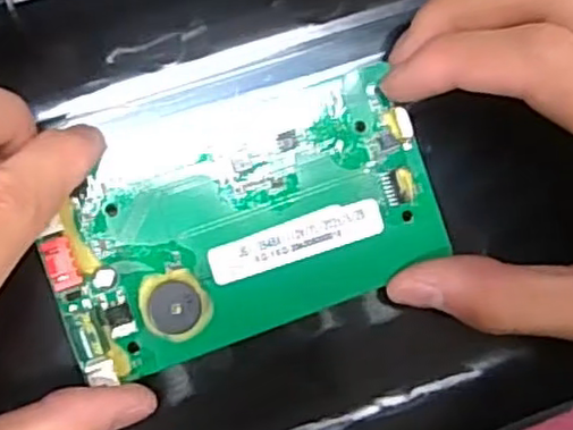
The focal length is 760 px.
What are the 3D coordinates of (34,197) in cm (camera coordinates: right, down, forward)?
(-5.5, -0.4, 16.7)

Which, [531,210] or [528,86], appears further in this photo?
[531,210]

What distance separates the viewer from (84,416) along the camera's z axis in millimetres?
184

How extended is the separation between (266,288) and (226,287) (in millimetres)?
11

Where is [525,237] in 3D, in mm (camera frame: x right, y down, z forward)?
(80, 8, 257)

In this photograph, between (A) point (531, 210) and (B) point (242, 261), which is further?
(A) point (531, 210)

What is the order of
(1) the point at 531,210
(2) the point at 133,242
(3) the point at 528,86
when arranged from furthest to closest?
(1) the point at 531,210 > (2) the point at 133,242 > (3) the point at 528,86

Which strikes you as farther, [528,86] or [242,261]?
[242,261]

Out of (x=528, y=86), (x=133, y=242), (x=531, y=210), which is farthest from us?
(x=531, y=210)

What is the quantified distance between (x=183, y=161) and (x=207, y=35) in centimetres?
3.6

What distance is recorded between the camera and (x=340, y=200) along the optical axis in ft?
0.700

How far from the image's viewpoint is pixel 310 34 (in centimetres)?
21.8

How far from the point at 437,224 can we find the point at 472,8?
0.196 feet

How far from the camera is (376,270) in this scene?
0.703ft

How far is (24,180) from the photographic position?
16.8 centimetres

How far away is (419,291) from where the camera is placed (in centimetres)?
20.8

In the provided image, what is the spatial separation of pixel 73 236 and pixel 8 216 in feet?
0.121

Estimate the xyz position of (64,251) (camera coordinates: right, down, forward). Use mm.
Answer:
(-57, 9, 195)

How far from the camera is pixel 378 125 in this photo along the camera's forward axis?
0.705ft

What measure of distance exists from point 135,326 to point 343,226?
63 mm

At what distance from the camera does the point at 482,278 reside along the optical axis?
0.204 metres

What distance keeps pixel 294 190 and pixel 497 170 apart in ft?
0.276

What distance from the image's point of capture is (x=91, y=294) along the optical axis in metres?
0.200
